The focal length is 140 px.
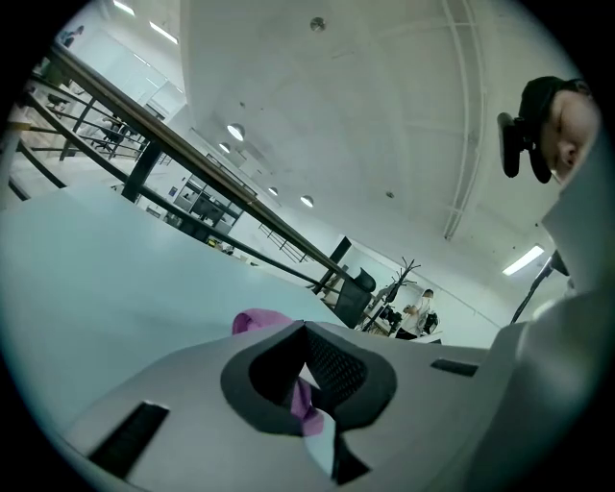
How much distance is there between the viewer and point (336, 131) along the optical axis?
270.2cm

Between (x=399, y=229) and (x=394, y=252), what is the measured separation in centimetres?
70.9

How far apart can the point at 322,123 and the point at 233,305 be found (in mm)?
3776

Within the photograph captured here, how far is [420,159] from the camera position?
6.968ft

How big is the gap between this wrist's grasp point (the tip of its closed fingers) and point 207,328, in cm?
23.3

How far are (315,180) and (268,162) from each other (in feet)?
7.279

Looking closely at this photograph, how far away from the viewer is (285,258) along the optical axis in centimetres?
585.1

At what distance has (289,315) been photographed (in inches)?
18.86

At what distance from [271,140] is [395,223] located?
15.302 ft

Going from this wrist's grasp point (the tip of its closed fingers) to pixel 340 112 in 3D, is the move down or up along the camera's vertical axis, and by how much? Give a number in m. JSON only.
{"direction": "up", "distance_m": 2.681}

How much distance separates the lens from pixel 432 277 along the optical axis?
3.038 m

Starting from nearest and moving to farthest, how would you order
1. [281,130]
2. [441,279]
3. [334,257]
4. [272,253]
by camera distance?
[441,279], [281,130], [334,257], [272,253]

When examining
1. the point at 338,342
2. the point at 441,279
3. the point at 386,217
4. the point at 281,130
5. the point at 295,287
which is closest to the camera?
the point at 338,342

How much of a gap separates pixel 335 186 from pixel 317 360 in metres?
4.933

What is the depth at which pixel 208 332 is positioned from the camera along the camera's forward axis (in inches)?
7.98

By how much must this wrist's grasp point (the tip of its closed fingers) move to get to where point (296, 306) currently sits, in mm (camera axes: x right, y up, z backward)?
(-57, -209, -489)

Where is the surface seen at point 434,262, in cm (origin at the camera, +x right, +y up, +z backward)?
(335.7, -45.8, -310.3)

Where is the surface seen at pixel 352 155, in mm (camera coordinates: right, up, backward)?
(1063, 2173, -3070)

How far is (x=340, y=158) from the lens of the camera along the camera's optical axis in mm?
3346

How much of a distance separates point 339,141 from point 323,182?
1757 mm

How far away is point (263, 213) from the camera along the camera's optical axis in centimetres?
67.3

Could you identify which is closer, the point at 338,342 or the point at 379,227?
the point at 338,342

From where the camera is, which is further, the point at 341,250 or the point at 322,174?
the point at 341,250

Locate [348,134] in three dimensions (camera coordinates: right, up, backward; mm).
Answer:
(874, 2413, -2617)

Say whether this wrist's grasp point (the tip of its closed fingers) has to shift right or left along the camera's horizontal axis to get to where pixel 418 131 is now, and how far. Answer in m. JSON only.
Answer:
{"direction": "right", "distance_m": 1.856}

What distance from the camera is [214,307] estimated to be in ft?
0.875

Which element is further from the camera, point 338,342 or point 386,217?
point 386,217
